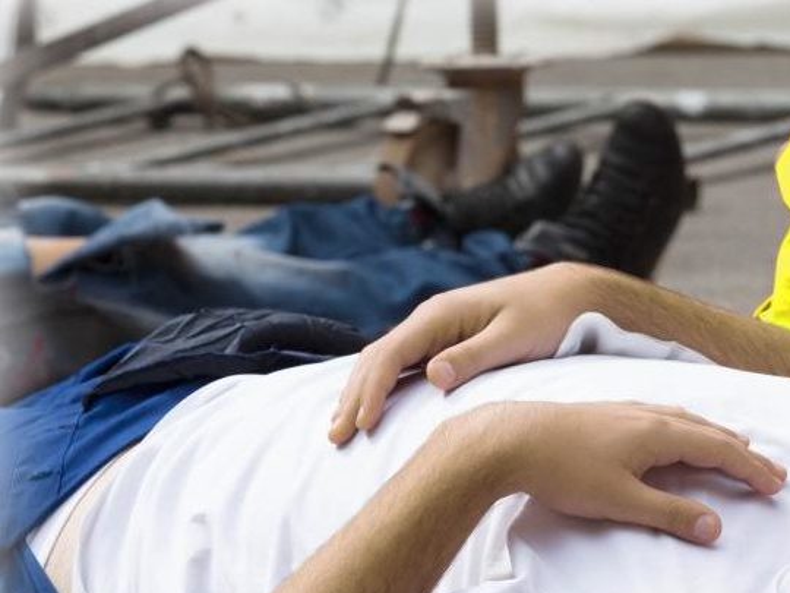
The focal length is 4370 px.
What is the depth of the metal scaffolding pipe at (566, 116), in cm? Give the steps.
Edge pixels: (519, 132), (626, 103)
Physical size ≈ 29.3 cm
Size in the image = √((626 − 519)² + (132 − 103)²) = 111 px
Distance from the camera = focal length × physical size ÷ size in the image = 4370 × 29.3 ÷ 111 = 1153.5 cm
